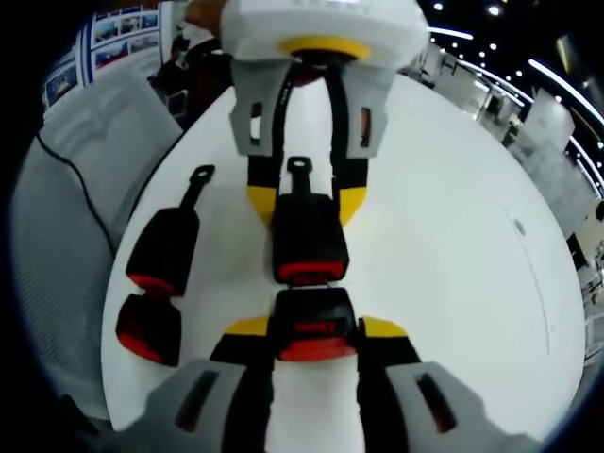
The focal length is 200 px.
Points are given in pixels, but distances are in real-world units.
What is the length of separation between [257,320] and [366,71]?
0.494 feet

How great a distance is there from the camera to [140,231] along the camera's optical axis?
157mm

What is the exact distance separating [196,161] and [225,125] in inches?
4.30

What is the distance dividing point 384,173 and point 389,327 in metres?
0.201

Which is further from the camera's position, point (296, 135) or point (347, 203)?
point (296, 135)

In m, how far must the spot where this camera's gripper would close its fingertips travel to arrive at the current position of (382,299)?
0.058

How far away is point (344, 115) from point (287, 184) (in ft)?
0.363

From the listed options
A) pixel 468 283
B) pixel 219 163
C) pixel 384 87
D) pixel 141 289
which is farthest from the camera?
pixel 219 163

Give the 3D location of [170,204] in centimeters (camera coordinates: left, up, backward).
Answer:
(15.1, 3.0, -18.0)

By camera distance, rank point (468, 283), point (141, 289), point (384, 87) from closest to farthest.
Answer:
point (384, 87) < point (141, 289) < point (468, 283)

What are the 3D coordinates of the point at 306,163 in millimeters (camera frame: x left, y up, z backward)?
(3, 78, -219)

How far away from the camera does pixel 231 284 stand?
0.462 feet

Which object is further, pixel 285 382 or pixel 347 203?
pixel 347 203

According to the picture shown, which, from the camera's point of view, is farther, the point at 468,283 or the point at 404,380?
the point at 468,283

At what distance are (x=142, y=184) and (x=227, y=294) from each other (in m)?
0.212

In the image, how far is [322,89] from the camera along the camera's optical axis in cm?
44.8

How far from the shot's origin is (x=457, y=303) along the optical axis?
0.468 feet

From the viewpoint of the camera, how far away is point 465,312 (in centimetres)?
13.7

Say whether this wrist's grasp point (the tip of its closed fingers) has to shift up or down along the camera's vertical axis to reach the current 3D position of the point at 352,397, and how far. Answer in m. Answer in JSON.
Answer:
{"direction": "down", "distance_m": 0.052}

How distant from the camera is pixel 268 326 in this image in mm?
94

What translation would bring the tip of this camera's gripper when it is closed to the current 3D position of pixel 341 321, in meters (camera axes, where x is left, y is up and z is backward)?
(-0.015, 0.009, 0.015)

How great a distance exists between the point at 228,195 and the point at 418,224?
20.1 centimetres

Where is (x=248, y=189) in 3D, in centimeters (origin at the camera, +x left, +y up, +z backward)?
(4.1, 3.0, -13.2)

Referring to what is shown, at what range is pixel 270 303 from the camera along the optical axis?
13.6 centimetres

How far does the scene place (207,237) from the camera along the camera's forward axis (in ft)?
0.531

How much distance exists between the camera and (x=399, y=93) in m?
0.564

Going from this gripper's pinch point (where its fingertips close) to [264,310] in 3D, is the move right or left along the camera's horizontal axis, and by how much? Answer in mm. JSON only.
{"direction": "left", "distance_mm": 35}
